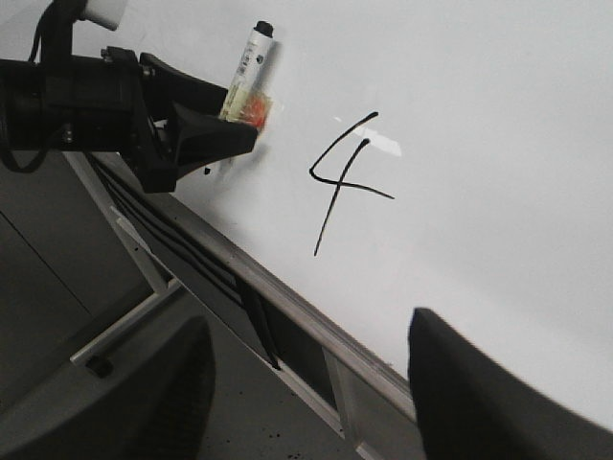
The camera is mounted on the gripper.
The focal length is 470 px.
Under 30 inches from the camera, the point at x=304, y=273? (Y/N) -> Y.
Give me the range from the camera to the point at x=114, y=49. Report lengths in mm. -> 307 millimeters.
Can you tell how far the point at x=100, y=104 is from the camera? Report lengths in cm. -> 29.1 centimeters.
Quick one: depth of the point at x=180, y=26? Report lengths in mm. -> 456 millimeters.
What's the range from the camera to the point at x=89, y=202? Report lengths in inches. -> 44.9 inches.
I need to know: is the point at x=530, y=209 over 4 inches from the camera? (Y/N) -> Y.
